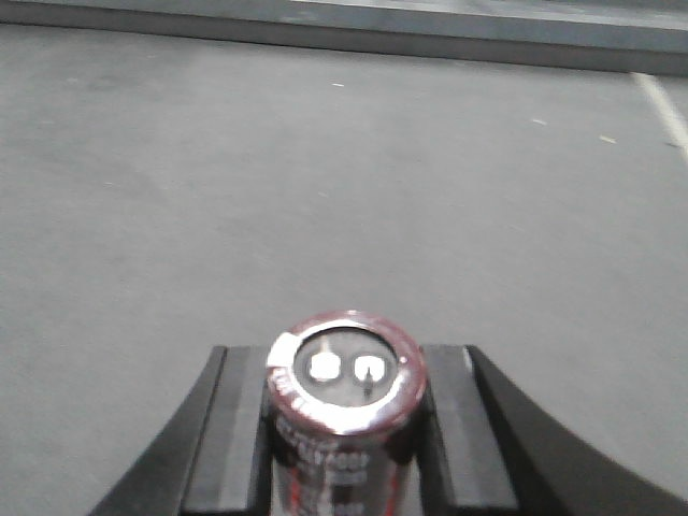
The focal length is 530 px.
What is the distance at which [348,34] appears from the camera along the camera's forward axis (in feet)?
2.966

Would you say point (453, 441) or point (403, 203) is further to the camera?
point (403, 203)

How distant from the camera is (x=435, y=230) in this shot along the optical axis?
0.626 metres

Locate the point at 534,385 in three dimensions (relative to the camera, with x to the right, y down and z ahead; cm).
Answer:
(17.0, 13.2, 48.5)

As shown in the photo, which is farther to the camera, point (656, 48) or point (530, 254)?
point (656, 48)

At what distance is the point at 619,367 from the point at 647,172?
1.105 feet

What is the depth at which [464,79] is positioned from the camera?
0.887 m

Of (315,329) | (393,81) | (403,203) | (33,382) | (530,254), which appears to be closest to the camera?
(315,329)

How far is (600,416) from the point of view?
46.6cm

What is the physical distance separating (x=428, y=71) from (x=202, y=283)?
558 mm

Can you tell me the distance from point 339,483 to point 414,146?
0.680 metres

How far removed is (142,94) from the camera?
31.59 inches

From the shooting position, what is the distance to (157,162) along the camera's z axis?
68.9 cm

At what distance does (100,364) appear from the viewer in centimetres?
48.0

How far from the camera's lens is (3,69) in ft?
2.726

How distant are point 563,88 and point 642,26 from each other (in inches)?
6.19

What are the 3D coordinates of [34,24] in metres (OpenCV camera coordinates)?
(-0.545, -0.377, 0.937)

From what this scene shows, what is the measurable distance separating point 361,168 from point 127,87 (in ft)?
1.287

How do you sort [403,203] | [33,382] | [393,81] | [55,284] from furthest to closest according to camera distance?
[393,81], [403,203], [55,284], [33,382]

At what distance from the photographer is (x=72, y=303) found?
0.525 m

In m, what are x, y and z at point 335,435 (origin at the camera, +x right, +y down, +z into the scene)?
(-0.002, 0.033, 0.091)

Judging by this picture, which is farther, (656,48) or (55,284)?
(656,48)

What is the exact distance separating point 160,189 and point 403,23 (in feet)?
1.619
